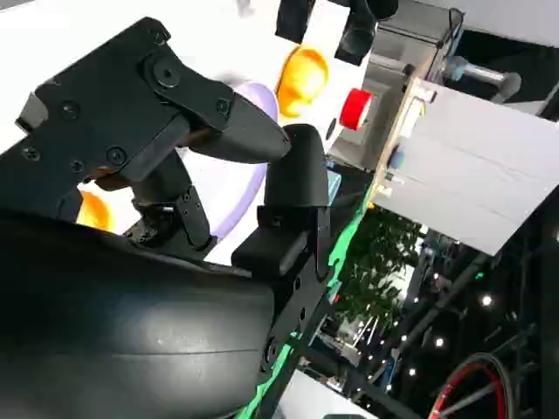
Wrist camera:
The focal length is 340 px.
estimated depth of the point at (x=410, y=30):
2.21 metres.
estimated depth of the point at (x=403, y=356):
4.83 metres.
estimated depth of the point at (x=427, y=290):
4.72 metres.
estimated depth of the point at (x=536, y=109):
2.41 metres.
estimated depth of the point at (x=388, y=237):
4.28 metres.
